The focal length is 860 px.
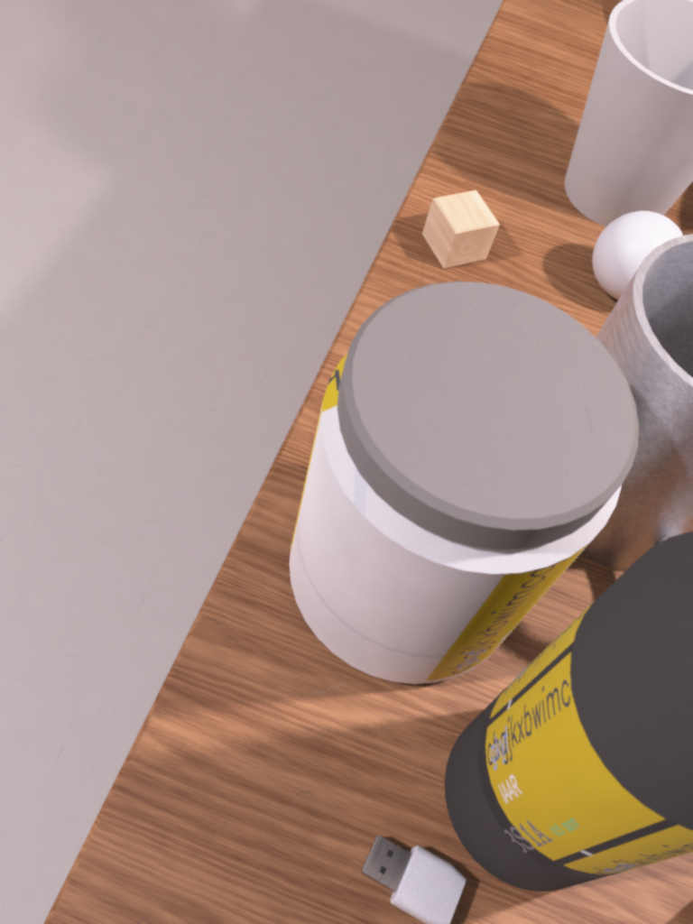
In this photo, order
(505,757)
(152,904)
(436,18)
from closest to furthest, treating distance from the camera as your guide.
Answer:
(505,757) < (152,904) < (436,18)

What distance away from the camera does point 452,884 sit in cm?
26.4

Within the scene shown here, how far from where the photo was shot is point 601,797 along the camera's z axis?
0.190 m

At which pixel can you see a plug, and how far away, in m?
[415,880], 0.263 m

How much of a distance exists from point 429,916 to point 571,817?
7.8 centimetres

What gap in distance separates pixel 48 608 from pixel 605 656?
86.0cm

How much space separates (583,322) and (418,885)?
26.4cm

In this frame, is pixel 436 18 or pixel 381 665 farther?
pixel 436 18

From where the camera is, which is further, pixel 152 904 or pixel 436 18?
pixel 436 18

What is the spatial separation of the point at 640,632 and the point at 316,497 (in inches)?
4.34

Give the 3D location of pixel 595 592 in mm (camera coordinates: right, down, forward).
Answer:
(97, 51, 336)

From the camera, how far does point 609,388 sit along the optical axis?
234 mm

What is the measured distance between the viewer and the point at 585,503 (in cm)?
21.2

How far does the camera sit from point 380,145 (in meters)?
1.435

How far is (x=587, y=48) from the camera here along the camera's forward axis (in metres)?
0.539

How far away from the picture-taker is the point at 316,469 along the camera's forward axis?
248 mm

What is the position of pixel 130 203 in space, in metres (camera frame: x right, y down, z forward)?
(-0.322, -0.385, 1.278)

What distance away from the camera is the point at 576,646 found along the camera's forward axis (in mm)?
194
